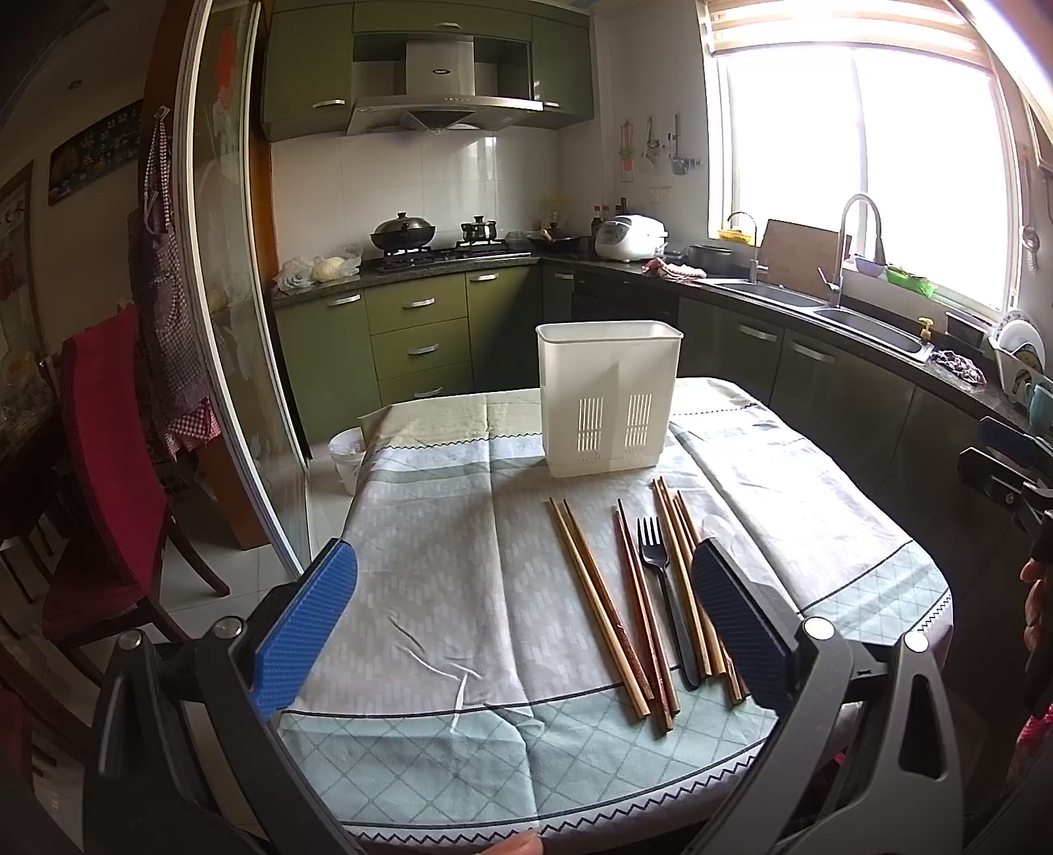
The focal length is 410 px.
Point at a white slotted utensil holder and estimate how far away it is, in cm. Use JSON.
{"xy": [609, 396], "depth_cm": 39.8}
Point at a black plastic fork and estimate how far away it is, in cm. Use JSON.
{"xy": [665, 592], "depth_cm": 29.7}
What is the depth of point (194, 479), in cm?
150.9
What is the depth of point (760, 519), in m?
0.359
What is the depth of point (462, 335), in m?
1.869
